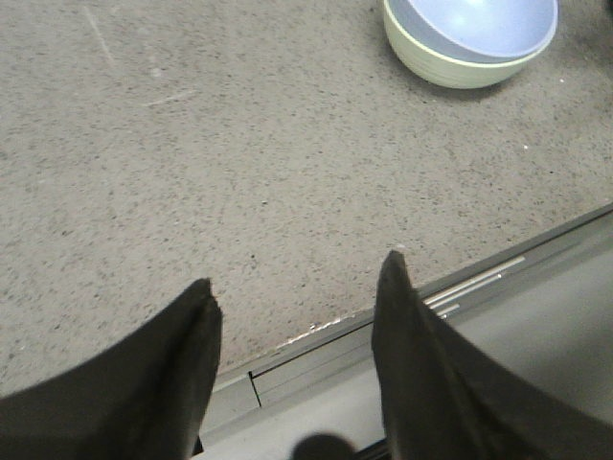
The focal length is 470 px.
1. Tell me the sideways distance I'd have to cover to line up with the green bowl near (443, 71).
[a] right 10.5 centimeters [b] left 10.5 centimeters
a
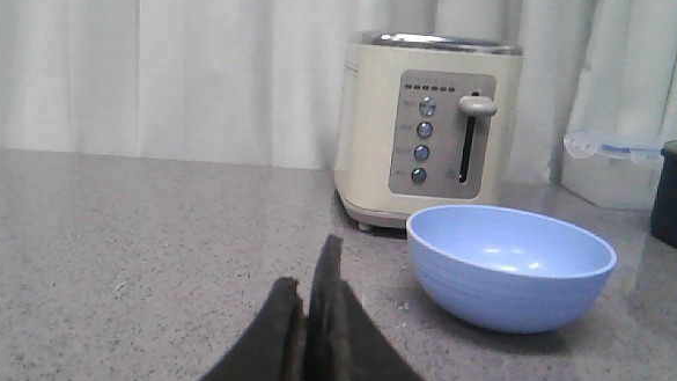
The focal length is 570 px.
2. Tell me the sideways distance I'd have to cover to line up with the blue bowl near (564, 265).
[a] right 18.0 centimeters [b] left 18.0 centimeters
a
